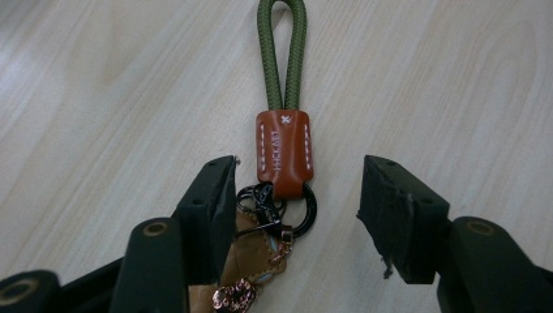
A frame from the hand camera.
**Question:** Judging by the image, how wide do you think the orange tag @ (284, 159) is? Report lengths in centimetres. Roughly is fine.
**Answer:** 2 centimetres

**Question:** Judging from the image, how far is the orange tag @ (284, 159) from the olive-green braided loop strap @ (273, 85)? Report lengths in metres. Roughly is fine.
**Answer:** 0.04 metres

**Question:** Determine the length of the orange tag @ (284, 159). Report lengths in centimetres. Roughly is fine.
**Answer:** 4 centimetres

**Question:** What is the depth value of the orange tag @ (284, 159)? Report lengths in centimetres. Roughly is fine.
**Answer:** 12 centimetres

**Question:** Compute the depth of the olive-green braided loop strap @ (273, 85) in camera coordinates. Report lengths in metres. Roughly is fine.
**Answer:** 0.13 metres

